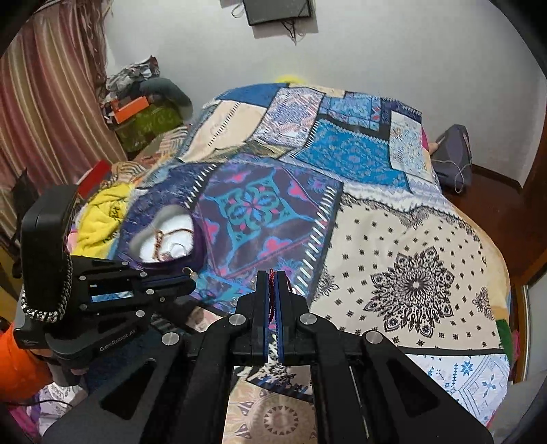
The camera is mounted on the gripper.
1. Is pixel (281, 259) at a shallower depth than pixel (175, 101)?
Yes.
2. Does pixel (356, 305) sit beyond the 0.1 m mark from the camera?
Yes.
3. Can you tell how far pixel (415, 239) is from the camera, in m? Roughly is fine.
About 0.20 m.
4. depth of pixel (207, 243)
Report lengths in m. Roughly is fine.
About 0.27 m.
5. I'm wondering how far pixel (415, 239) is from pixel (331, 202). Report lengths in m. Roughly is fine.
About 0.12 m.
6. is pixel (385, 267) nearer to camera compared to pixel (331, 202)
Yes.
